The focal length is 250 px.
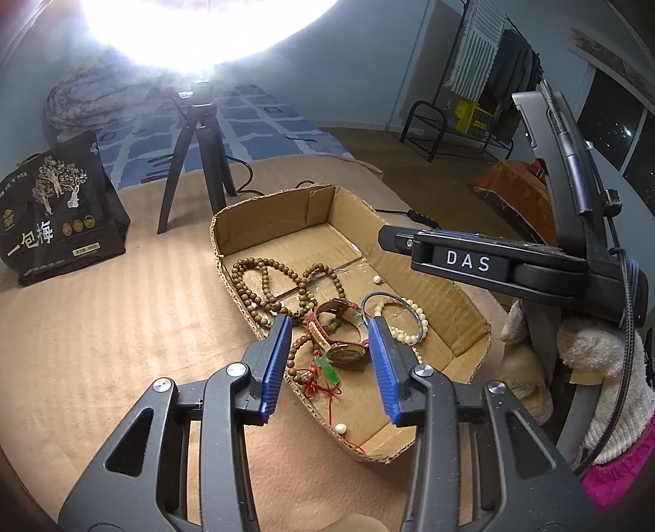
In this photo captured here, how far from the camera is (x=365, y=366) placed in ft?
0.71

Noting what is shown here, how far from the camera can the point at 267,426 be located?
6.63 inches

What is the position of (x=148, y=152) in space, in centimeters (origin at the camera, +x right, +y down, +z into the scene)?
(-42.8, -25.2, 45.2)

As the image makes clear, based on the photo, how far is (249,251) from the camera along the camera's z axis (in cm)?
28.6

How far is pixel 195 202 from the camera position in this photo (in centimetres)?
33.7

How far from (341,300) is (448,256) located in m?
0.14

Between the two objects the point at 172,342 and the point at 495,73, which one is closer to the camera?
the point at 172,342

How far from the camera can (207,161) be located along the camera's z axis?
0.749ft

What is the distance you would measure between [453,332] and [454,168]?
1.81 metres

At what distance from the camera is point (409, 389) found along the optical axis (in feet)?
0.24

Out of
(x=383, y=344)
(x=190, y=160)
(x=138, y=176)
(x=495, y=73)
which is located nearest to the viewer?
(x=383, y=344)

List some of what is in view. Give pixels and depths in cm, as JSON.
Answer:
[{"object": "watch", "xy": [342, 334], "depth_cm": 23.9}]

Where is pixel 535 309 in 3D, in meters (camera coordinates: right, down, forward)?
(0.114, 0.028, 0.101)

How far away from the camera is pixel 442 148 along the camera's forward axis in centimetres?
186.3

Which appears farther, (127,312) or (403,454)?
(127,312)

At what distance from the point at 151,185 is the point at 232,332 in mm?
309

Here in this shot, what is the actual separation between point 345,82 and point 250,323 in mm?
1819

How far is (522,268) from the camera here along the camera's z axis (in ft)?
0.26
